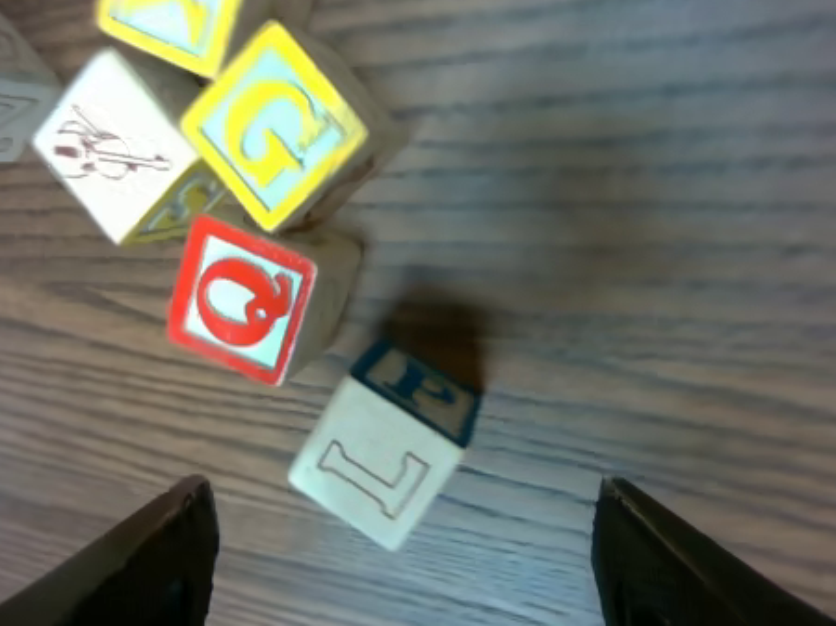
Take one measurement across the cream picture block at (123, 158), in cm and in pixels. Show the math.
Real span ≈ 3.5 cm
Endpoints: (79, 199), (197, 92)
Apparent span = √((197 − 79)² + (199 − 92)²) = 159 px
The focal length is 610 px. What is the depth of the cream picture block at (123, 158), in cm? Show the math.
Depth = focal length × real span / apparent span = 610 × 3.5 / 159 = 13.4 cm
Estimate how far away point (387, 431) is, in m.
0.127
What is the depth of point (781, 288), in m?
0.130
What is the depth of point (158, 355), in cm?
17.3
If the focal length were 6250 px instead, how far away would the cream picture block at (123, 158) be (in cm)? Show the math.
Depth = focal length × real span / apparent span = 6250 × 3.5 / 159 = 137.6 cm
